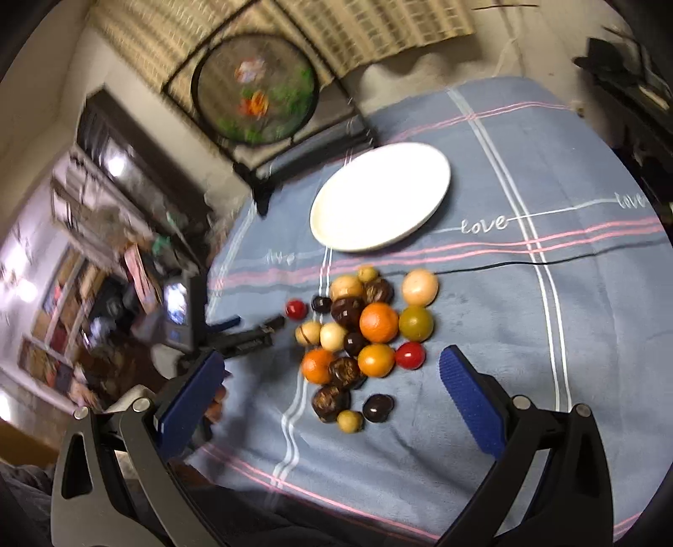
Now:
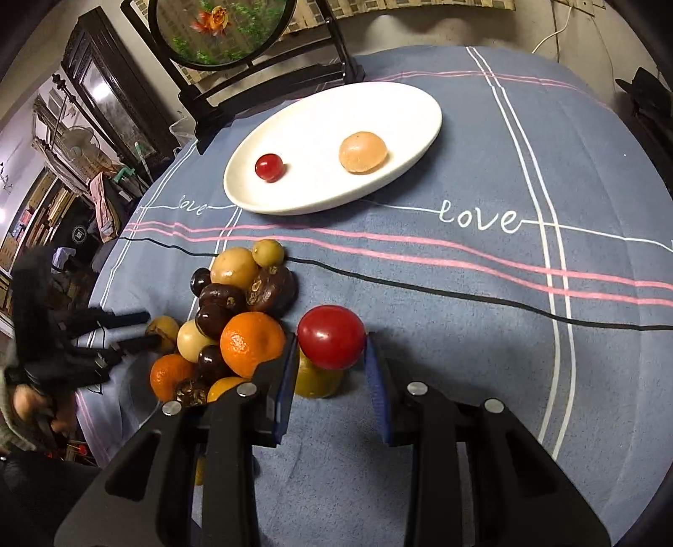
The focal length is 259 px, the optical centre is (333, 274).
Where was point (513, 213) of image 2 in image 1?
[502, 217]
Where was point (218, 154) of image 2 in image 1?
[284, 213]
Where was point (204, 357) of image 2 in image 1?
[348, 340]
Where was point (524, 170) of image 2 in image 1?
[504, 187]
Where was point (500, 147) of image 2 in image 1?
[488, 176]
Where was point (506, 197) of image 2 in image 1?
[496, 208]
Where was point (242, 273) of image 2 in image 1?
[355, 288]
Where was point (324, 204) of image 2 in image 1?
[398, 237]
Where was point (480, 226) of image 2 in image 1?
[485, 230]
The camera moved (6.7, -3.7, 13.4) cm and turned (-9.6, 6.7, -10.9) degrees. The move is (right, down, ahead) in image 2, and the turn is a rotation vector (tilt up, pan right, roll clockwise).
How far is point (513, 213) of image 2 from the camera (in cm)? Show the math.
In image 1: (502, 217)
Lens distortion: too large to triangulate
Depth by eye ≈ 15.7 cm
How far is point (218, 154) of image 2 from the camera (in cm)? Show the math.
In image 1: (284, 213)
Lens distortion: too large to triangulate
Depth by eye ≈ 40.6 cm
